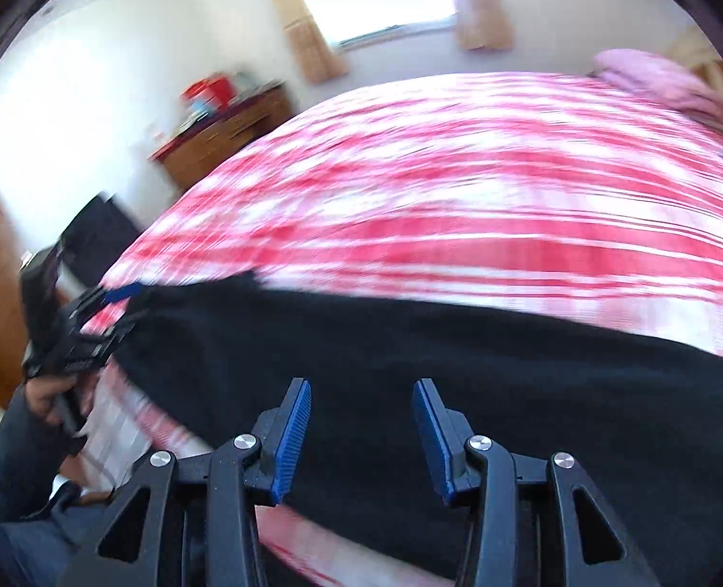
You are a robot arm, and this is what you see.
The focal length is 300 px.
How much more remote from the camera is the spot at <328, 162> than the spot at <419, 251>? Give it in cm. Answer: Roughly 23 cm.
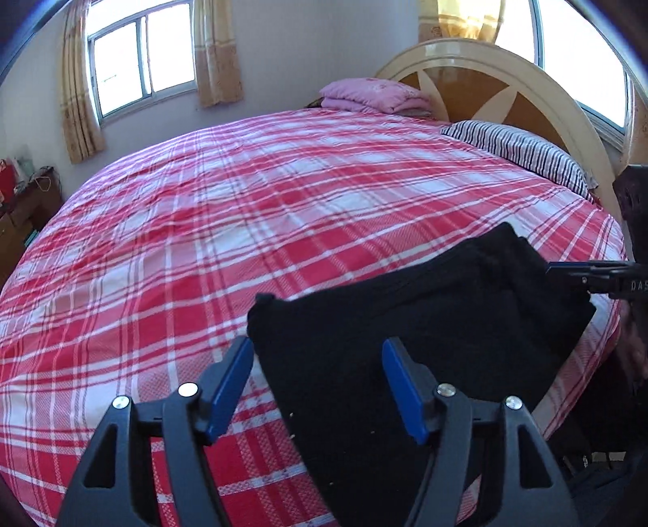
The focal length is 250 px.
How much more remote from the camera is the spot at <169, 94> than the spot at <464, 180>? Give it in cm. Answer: Roughly 87 cm.
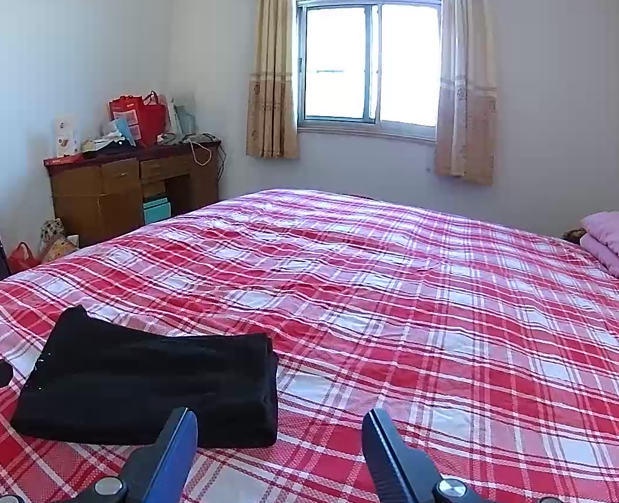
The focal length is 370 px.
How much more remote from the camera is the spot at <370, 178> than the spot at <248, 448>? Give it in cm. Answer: Roughly 211 cm.
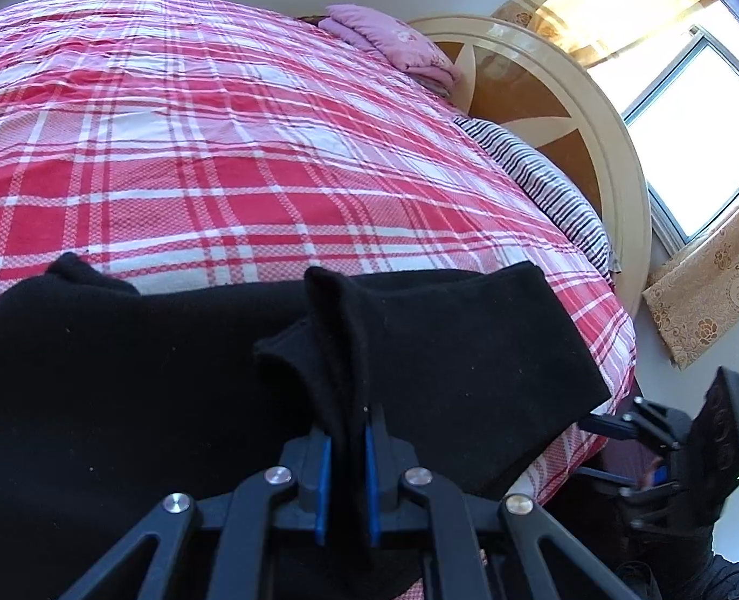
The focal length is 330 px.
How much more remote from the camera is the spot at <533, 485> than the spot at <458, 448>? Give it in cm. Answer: Roughly 4 cm.
